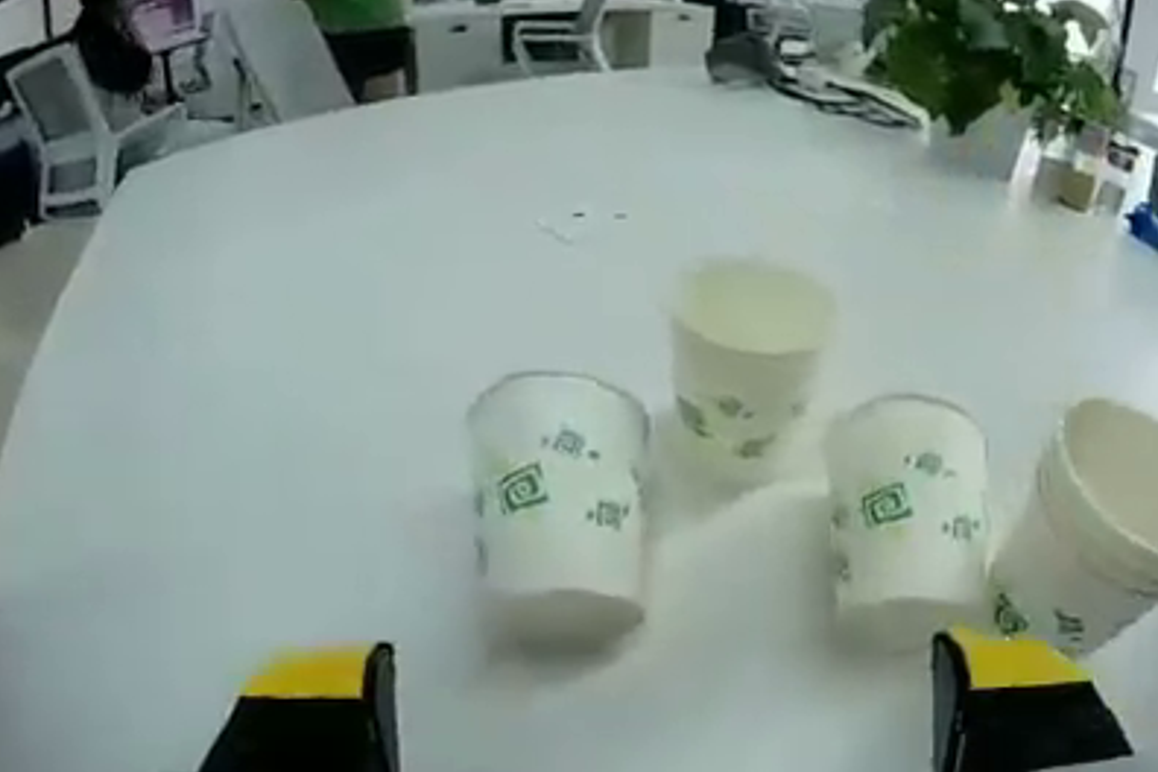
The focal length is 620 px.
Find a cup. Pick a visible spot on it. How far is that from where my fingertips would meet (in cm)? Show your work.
Where the fingertips would meet: at (646, 597), depth ≈ 12.4 cm
Cup: at (562, 440), depth ≈ 20.5 cm
Ahead = object depth - fingertip depth = 20.5 - 12.4 = 8.1 cm
Right of the fingertips ≈ -3.0 cm
Down from the fingertips ≈ -2.3 cm
Total distance = √(ahead² + right² + down²) = √(8.1² + (-3.0)² + (-2.3)²) = 8.9 cm
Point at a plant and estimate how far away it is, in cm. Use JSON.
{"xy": [966, 45], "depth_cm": 62.4}
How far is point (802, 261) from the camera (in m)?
0.462
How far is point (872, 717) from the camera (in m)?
0.187
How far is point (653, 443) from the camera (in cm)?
29.7
